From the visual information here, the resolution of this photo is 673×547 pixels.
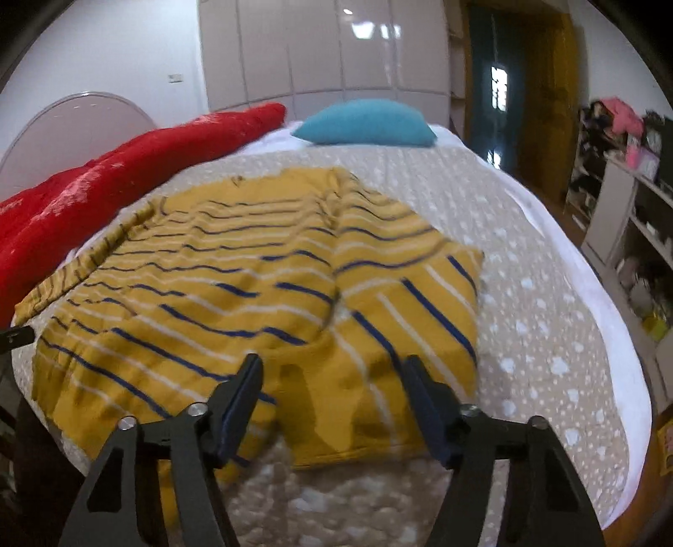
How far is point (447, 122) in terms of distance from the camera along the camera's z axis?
1.67 meters

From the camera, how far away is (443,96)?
5.018ft

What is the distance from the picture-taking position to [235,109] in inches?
72.90

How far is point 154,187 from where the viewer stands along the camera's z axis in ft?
1.98

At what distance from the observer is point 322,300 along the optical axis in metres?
0.18

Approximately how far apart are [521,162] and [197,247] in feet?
10.47

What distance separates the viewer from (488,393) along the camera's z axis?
0.13m

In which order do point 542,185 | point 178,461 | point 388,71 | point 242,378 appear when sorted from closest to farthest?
point 178,461 → point 242,378 → point 388,71 → point 542,185

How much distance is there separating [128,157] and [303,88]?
70.37 inches

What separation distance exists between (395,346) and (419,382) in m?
0.05

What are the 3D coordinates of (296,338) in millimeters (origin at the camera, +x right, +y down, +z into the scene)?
(-23, 31, 160)

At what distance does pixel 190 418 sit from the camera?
6.4 centimetres

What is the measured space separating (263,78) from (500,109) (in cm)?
247.7

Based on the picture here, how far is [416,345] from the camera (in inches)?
5.36

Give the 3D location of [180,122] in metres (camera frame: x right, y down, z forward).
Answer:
(-1.276, -1.403, 1.557)

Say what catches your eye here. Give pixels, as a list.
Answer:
- dotted beige bedspread [547, 328]
- teal pillow [366, 122]
- sweater [201, 286]

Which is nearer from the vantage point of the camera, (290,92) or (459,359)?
(459,359)

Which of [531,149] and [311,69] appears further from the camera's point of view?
[531,149]
